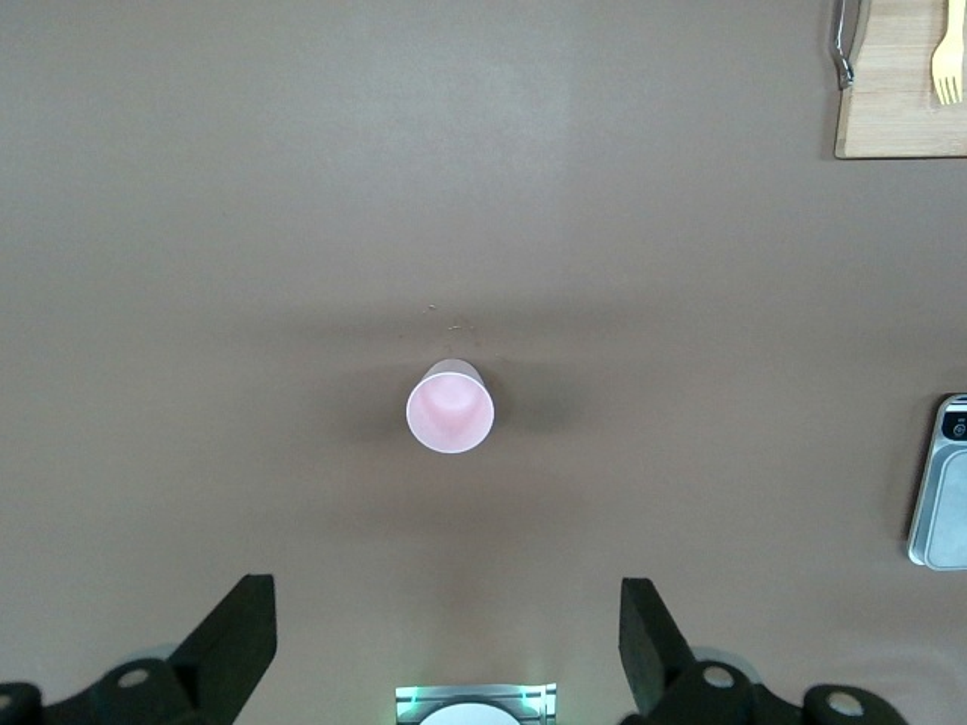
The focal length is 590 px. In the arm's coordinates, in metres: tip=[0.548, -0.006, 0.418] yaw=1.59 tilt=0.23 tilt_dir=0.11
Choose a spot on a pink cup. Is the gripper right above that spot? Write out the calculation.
Pink cup: at (447, 407)
Where the gripper would land: (466, 297)
Gap right in the image ≈ -0.021 m
Gap up in the image ≈ -0.102 m
Image right, in the arm's axes = (cos(yaw), sin(yaw)) = (cos(1.59), sin(1.59)) = (-0.019, 1.000)
Image up, in the arm's axes = (-sin(yaw), cos(yaw)) = (-1.000, -0.019)
Move = gap right × image right + gap up × image up = -0.021 × (-0.019, 1.000) + (-0.102) × (-1.000, -0.019) = (0.102, -0.019) m
New position = tip + move = (0.548, -0.006) + (0.102, -0.019) = (0.650, -0.025) m
Length of the move = √(0.102² + (-0.019)²) = 0.104 m
Lined up (within 0.02 m)? 0.104 ≥ 0.02, so no
